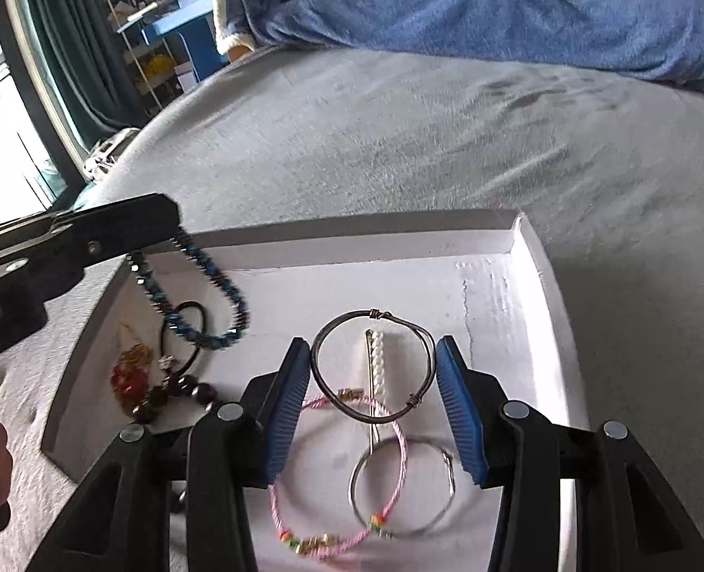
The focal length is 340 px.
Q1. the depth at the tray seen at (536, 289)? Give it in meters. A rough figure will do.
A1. Somewhere near 0.15 m.

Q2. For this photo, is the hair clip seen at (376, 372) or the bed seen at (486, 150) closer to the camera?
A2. It looks like the hair clip is nearer.

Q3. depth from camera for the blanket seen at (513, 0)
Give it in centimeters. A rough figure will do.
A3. Somewhere near 45 cm.

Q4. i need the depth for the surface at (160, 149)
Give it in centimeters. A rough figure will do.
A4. Close to 44 cm.

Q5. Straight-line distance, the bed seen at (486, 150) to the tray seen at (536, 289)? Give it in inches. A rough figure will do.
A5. I'd say 7 in.

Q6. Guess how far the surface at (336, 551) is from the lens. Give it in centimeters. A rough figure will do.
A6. Approximately 11 cm.

